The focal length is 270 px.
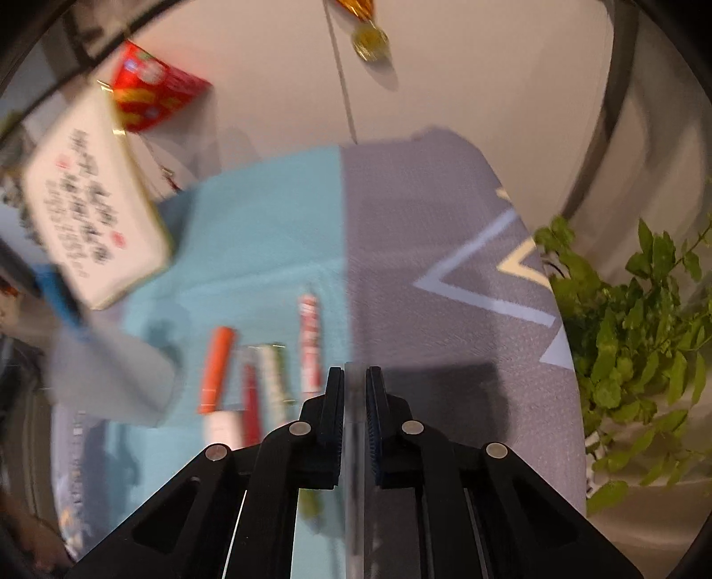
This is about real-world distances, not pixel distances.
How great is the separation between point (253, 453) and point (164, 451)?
0.16 m

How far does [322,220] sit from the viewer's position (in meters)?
0.23

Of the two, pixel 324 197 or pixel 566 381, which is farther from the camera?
pixel 324 197

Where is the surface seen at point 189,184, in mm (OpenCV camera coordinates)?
(-397, -287, 530)

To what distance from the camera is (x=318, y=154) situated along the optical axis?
29.3 cm

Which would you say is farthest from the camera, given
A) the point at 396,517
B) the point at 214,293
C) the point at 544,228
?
the point at 544,228

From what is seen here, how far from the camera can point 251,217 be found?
0.839ft

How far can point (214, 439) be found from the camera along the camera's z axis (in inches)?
5.55

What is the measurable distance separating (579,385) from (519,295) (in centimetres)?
28.9

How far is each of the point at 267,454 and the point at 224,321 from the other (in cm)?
16.2

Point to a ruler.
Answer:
(354, 446)

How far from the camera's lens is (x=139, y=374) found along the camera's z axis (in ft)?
0.47

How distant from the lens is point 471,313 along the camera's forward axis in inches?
6.81

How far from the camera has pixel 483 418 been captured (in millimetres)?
140

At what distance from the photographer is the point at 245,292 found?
0.21m

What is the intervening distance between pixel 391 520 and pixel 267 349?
136 millimetres

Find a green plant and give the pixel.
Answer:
[632,339]

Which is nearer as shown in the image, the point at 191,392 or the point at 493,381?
the point at 493,381

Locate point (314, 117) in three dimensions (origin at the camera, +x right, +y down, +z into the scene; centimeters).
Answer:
(-7.3, -34.3, 41.9)
